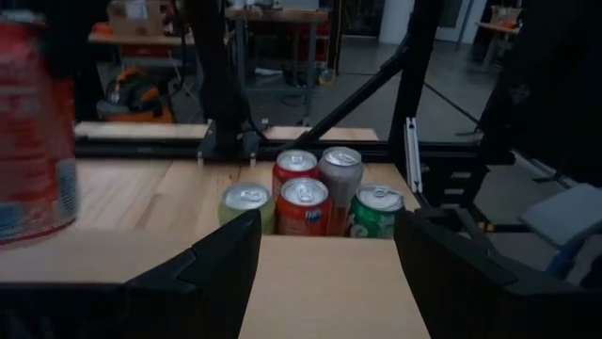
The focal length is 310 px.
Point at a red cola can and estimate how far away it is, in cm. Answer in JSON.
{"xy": [39, 187], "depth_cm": 17.4}
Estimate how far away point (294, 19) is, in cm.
223.4
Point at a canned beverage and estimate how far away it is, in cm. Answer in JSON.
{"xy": [377, 202], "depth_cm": 34.0}
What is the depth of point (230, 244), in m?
0.076
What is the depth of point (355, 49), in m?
5.235
